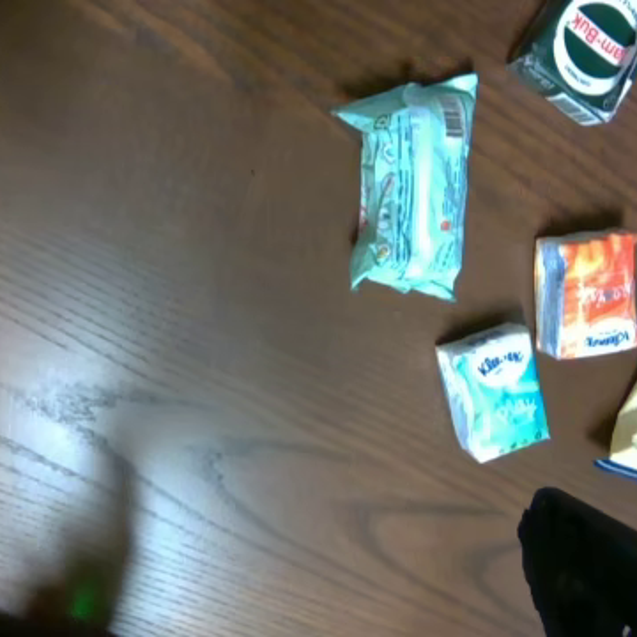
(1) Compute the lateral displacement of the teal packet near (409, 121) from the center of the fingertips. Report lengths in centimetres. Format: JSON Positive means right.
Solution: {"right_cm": 8.9}
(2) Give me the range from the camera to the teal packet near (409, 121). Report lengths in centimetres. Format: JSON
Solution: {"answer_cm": 30.0}
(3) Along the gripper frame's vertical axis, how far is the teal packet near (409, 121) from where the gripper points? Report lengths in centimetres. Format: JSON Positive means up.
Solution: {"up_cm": 3.4}
